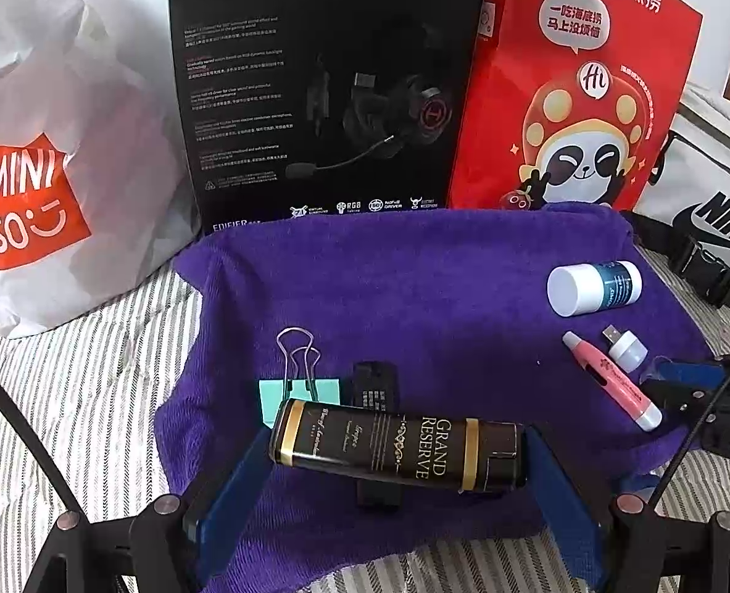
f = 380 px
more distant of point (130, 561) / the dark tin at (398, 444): The dark tin at (398, 444)
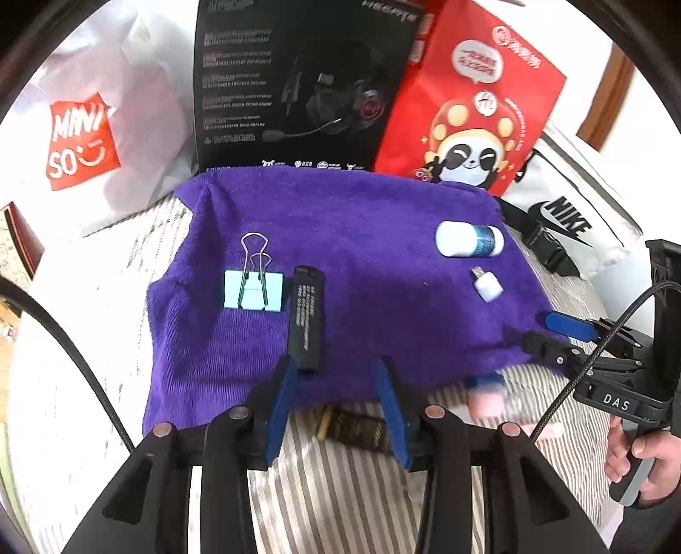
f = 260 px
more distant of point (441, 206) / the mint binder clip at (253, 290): Point (441, 206)
